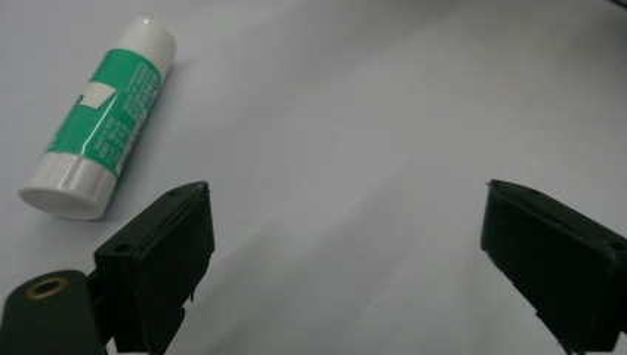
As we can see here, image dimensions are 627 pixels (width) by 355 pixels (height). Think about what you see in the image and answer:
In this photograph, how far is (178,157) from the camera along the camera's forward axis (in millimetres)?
145

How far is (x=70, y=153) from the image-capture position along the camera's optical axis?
0.113 metres

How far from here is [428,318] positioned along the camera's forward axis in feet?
0.387

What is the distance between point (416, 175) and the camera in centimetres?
15.2

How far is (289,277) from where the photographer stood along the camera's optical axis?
122 millimetres

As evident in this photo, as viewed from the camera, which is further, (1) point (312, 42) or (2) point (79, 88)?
(1) point (312, 42)

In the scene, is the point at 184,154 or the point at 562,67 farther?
the point at 562,67

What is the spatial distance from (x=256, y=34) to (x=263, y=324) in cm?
16.4

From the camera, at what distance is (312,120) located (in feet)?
0.536

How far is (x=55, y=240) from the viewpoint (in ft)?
0.396

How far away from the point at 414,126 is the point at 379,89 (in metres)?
0.030

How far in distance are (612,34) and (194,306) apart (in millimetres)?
330

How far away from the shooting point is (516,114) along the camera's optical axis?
181 mm

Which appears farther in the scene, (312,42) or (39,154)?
(312,42)

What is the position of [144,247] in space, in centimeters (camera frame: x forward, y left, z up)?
(6.1, 3.2, -1.3)

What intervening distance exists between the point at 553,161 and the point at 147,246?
0.189 meters

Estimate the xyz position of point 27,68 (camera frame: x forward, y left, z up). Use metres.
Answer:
(0.165, 0.148, 0.056)
